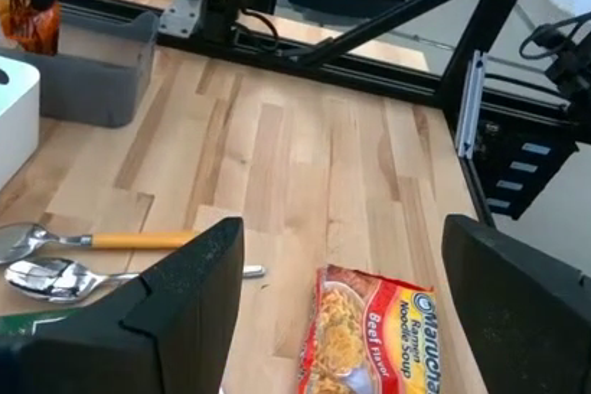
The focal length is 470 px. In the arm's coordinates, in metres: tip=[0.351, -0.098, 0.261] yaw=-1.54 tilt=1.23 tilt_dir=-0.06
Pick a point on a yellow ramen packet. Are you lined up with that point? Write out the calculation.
Yellow ramen packet: at (371, 355)
Going straight down, the gripper lands: below the picture
Error right in the picture: about 0.102 m
Error up in the picture: about 0.097 m
Picture right, in the arm's axes = (cos(yaw), sin(yaw)) = (cos(-1.54), sin(-1.54)) = (0.031, -1.000)
Picture up, in the arm's axes = (-sin(yaw), cos(yaw)) = (1.000, 0.031)
Move = error right * picture right + error up * picture up = 0.102 * (0.031, -1.000) + 0.097 * (1.000, 0.031) = (0.100, -0.099) m
New position = tip + move = (0.351, -0.098) + (0.100, -0.099) = (0.451, -0.197) m
Distance to move = sqrt(0.100^2 + (-0.099)^2) = 0.141 m
Lined up (within 0.02 m)? 0.141 >= 0.02, so no
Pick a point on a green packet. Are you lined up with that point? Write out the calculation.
Green packet: at (15, 324)
Going straight down, the gripper lands: below the picture
Error right in the picture: about -0.148 m
Error up in the picture: about 0.093 m
Picture right, in the arm's axes = (cos(yaw), sin(yaw)) = (cos(-1.54), sin(-1.54)) = (0.031, -1.000)
Picture up, in the arm's axes = (-sin(yaw), cos(yaw)) = (1.000, 0.031)
Move = error right * picture right + error up * picture up = -0.148 * (0.031, -1.000) + 0.093 * (1.000, 0.031) = (0.088, 0.151) m
New position = tip + move = (0.351, -0.098) + (0.088, 0.151) = (0.439, 0.053) m
Distance to move = sqrt(0.088^2 + 0.151^2) = 0.175 m
Lined up (within 0.02 m)? 0.175 >= 0.02, so no
